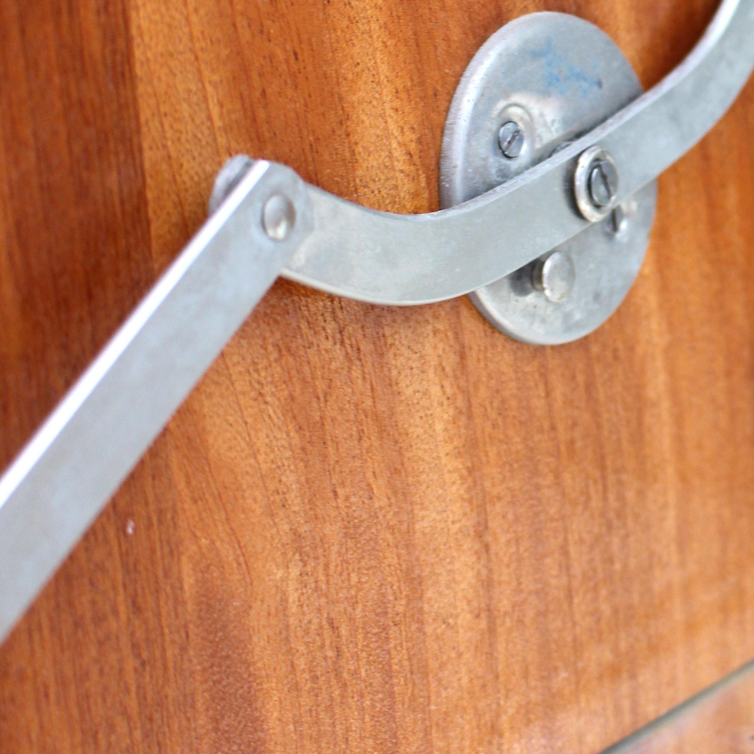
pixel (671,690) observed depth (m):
0.661
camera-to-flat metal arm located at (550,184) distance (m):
0.586
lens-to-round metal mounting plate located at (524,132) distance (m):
0.603
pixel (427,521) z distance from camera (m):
0.587
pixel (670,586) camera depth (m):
0.660
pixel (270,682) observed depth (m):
0.552
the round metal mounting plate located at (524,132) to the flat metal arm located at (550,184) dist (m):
0.021
